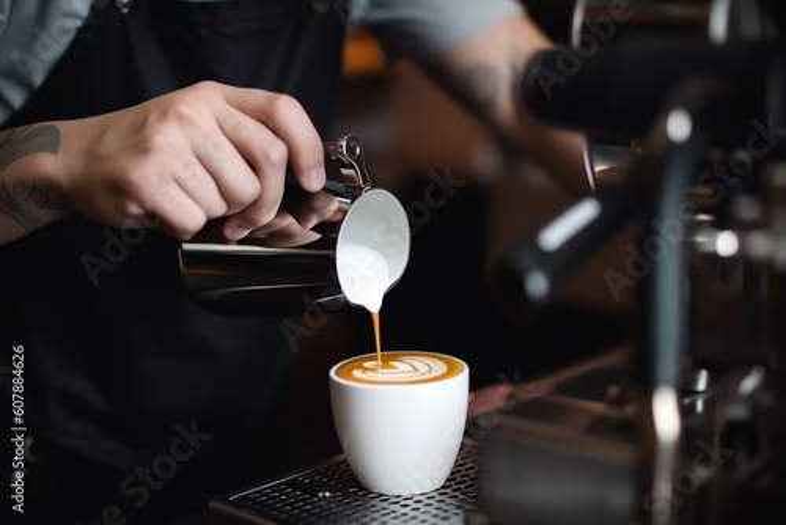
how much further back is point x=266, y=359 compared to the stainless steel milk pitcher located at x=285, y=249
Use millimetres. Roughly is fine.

205 mm

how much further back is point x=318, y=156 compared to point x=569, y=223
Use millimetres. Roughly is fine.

260 mm

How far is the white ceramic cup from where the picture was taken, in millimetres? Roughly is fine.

879 mm

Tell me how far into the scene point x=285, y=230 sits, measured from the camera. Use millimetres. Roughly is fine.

931 mm

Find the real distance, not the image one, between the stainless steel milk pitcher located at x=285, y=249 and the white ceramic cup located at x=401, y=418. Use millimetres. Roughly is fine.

124 mm

